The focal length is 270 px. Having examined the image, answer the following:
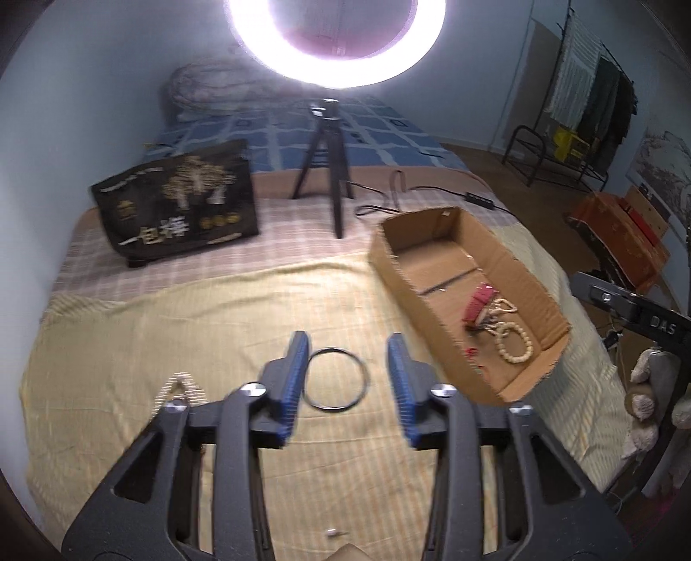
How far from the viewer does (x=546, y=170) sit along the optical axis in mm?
1830

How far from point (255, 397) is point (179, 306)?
0.904ft

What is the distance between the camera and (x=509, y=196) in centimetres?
133.3

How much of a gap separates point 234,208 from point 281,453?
0.301m

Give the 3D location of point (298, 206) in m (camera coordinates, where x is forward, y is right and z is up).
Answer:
(0.438, -0.080, 0.111)

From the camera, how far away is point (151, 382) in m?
0.214

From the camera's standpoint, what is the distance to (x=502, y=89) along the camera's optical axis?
1410mm

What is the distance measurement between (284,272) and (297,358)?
0.246 meters

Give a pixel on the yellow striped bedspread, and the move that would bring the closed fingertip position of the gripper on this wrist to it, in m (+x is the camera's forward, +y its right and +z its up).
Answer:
(173, 328), offset (0.131, -0.203, -0.031)

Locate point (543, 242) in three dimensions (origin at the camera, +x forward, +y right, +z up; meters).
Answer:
(1.071, 0.996, 0.150)

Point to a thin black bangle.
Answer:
(335, 378)

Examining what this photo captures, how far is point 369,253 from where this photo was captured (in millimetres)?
356

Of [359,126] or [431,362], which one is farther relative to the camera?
[359,126]

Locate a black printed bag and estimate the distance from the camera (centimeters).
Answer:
[177, 203], 29.3 centimeters

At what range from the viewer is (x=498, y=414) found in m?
0.063

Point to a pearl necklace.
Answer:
[177, 384]

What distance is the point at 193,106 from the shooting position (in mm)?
751

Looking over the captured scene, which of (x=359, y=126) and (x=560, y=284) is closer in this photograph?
(x=560, y=284)

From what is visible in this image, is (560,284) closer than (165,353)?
No

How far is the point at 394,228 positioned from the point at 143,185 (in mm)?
340

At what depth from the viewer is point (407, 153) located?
687 millimetres

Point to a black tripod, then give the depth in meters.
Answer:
[334,172], 0.362 meters
